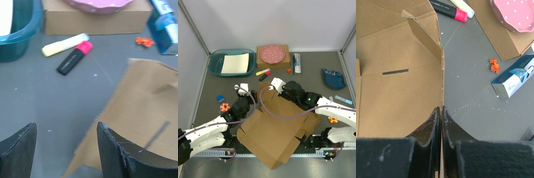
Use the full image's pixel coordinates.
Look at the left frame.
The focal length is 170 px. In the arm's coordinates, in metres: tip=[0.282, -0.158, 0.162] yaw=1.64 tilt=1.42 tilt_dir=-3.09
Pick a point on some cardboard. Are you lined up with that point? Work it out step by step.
Cardboard: pixel (150, 117)
Spot straight below the gripper: (54, 163)
Gap right in the image ≈ 0.113 m
Gap up in the image ≈ 0.037 m
Image right, in the arm's axes = (cos(yaw), sin(yaw)) = (cos(1.64), sin(1.64)) = (-0.069, 0.998)
Image up, in the arm's axes = (-sin(yaw), cos(yaw)) = (-0.998, -0.069)
Move = gap right · image right + gap up · image up = 0.113 · (-0.069, 0.998) + 0.037 · (-0.998, -0.069) = (-0.045, 0.110) m
Target = tip + move = (0.282, -0.158) + (-0.045, 0.110) = (0.237, -0.048) m
Distance to move = √((-0.045)² + 0.110²) = 0.119 m
Lined up (within 0.02 m)? 0.119 ≥ 0.02, so no
